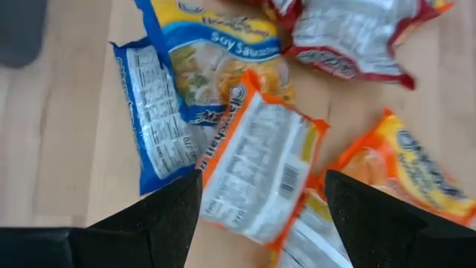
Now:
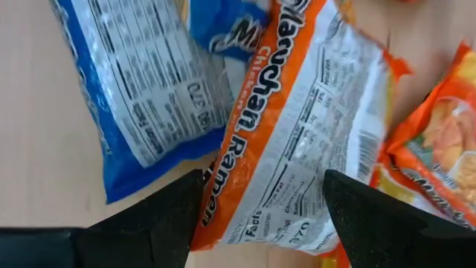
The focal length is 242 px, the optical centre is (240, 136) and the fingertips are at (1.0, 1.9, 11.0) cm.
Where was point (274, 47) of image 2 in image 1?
[227, 117]
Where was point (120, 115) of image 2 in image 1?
[150, 151]
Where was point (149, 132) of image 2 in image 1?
[163, 161]
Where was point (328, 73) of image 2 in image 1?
[253, 130]
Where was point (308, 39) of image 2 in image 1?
[241, 113]
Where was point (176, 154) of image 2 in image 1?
[178, 175]
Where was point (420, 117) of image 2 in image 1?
[344, 159]
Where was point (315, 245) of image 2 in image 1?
[254, 231]
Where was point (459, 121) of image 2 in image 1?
[369, 164]
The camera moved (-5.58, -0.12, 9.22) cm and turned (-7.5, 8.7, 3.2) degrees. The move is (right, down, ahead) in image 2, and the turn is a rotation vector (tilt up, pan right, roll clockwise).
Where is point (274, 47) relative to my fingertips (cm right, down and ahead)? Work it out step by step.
In image 1: (227, 117)
Lens distortion: small
Without the rotation = (227, 117) rotated by (7.5, -8.7, -3.2) degrees = (187, 86)
Shift in x = 187 - 274 = -87 px
Pixels from centre = 187 - 240 = -53 px
Depth = (focal length · move right - pixels from centre · move ahead) / shift = (242 · (-5.58) - (-53) · 9.22) / (-87) = (-1350.36 - (-488.66)) / (-87) = -861.7 / (-87) = 9.9 cm
Right of the camera = (x - centre x) · depth / focal length = (274 - 240) · 9.9 / 242 = 1.4 cm
Down from the camera = (y - centre y) · depth / focal length = (47 - 136) · 9.9 / 242 = -3.6 cm
From the fingertips = (right, down, depth) - fingertips = (1.4, -3.6, 9.9) - (1.0, 1.9, 11.0) = (0.4, -5.5, -1.1) cm
If I closed now, would that point be between the fingertips? no
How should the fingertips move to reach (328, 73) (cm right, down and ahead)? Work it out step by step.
In image 1: (253, 130)
Lens distortion: small
Without the rotation = (253, 130) rotated by (7.5, -8.7, -3.2) degrees = (215, 98)
Shift in x = 215 - 328 = -113 px
Pixels from centre = 215 - 240 = -25 px
Depth = (focal length · move right - pixels from centre · move ahead) / shift = (242 · (-5.58) - (-25) · 9.22) / (-113) = (-1350.36 - (-230.5)) / (-113) = -1119.86 / (-113) = 9.9 cm
Right of the camera = (x - centre x) · depth / focal length = (328 - 240) · 9.9 / 242 = 3.6 cm
Down from the camera = (y - centre y) · depth / focal length = (73 - 136) · 9.9 / 242 = -2.6 cm
From the fingertips = (right, down, depth) - fingertips = (3.6, -2.6, 9.9) - (1.0, 1.9, 11.0) = (2.6, -4.5, -1.1) cm
If I closed now, would that point be between the fingertips? no
